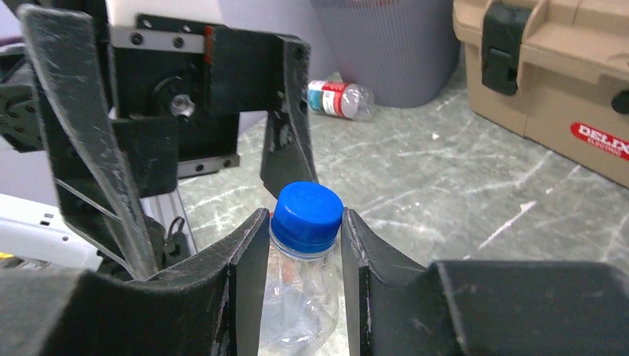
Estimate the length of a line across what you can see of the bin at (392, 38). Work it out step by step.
Actual span: about 22.6 cm
Edge pixels: (334, 53), (458, 53)
Apparent span = 458 - 334 = 124 px
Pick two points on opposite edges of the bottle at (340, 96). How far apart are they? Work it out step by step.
Actual span: about 6.4 cm
Edge pixels: (338, 116), (342, 82)
Apparent span = sqrt((342 - 338)^2 + (116 - 82)^2) = 34 px
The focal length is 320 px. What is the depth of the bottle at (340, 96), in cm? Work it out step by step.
Depth = focal length * actual span / apparent span = 320 * 6.4 / 34 = 60.2 cm
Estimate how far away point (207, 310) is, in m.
0.061
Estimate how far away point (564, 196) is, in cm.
40.2
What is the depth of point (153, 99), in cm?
17.9
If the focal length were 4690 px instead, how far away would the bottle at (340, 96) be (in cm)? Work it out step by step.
Depth = focal length * actual span / apparent span = 4690 * 6.4 / 34 = 882.8 cm
